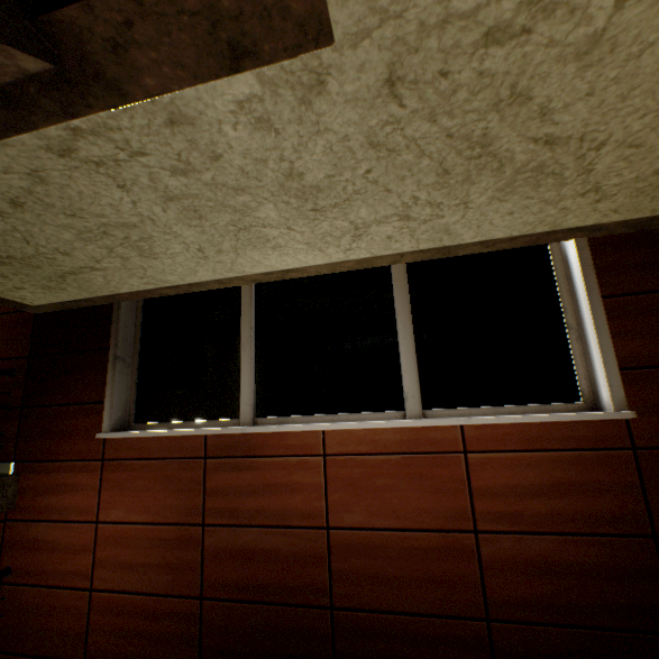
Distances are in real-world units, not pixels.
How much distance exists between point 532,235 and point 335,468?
7.19 feet

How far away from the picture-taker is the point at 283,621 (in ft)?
8.34

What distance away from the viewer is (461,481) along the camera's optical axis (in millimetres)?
2495

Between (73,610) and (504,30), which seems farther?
(73,610)

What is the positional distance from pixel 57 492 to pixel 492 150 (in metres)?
4.17

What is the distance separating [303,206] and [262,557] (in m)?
2.50

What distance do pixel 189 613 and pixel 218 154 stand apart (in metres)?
3.17

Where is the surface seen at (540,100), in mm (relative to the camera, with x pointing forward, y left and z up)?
(1423, -822, 895)

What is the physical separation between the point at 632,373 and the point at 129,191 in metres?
3.23

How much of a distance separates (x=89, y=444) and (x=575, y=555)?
3.81 meters

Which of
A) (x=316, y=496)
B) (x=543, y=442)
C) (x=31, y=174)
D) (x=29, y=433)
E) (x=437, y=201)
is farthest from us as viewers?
(x=29, y=433)

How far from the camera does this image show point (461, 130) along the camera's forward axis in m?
1.55

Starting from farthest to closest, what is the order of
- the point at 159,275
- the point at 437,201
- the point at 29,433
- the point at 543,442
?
1. the point at 29,433
2. the point at 159,275
3. the point at 543,442
4. the point at 437,201

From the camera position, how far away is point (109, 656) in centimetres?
274

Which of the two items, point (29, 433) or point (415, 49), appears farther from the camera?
point (29, 433)

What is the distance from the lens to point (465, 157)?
5.64 ft

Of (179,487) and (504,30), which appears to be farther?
(179,487)

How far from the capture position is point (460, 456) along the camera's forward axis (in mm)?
2529

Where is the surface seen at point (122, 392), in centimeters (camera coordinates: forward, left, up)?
(331, 194, -59)

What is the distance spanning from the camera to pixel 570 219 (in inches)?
93.3

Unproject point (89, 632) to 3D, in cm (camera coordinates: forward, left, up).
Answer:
(281, 191, -241)

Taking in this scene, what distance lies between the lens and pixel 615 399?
2.39 m

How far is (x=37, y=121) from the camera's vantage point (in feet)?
4.43
